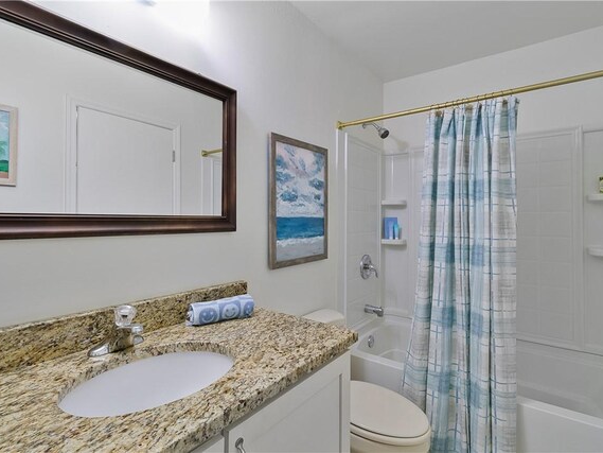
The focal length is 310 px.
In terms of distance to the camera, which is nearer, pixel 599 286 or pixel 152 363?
pixel 152 363

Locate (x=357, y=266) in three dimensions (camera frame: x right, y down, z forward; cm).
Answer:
(41, 30, 232)

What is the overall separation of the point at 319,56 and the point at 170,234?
148 cm

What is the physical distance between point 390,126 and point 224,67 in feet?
5.83

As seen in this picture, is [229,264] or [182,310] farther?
[229,264]

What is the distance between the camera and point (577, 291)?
6.75 ft

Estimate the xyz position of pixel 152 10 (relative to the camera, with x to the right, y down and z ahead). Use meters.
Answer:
(-0.51, -0.74, 1.07)

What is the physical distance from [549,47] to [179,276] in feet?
8.92

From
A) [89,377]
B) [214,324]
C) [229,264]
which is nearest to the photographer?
[89,377]

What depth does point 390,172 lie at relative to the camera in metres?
2.75

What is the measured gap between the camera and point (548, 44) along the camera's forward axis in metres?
2.14

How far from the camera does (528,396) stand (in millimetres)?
2066

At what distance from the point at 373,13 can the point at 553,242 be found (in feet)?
6.14

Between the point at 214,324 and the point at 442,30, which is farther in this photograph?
the point at 442,30

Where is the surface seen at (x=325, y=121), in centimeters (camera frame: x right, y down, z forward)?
(15, -67, 200)

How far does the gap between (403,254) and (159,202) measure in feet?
6.87

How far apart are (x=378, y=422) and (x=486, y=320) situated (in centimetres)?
67

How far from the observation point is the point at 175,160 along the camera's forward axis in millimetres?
1137

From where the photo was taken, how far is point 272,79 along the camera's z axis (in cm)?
158

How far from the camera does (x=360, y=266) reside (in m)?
2.35

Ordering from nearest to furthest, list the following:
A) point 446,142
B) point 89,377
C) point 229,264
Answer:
point 89,377 < point 229,264 < point 446,142

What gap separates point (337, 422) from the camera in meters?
0.96

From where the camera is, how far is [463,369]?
1534 mm
